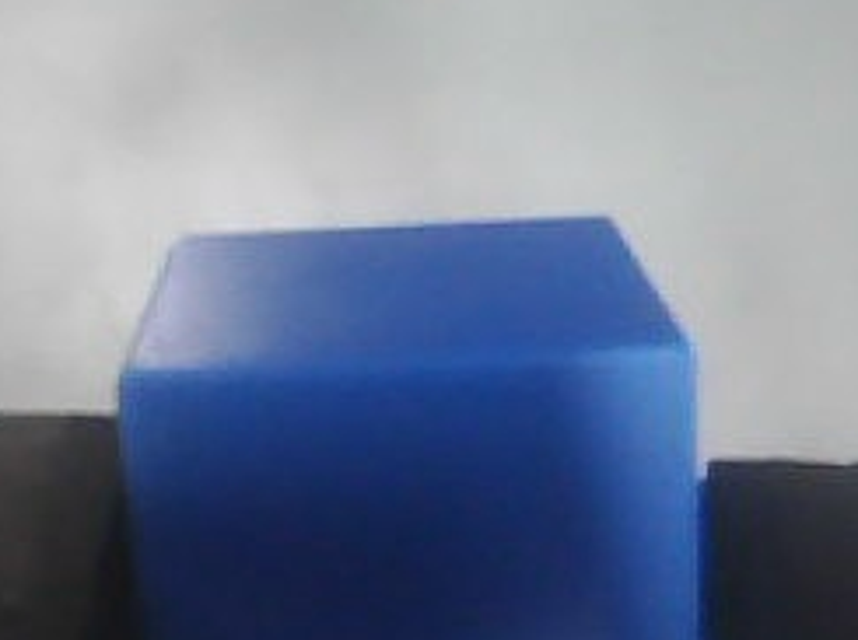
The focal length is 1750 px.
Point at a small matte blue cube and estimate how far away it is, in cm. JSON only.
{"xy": [411, 438], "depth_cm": 10.1}
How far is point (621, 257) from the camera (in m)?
0.12
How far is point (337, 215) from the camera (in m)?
0.26
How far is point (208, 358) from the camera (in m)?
0.10
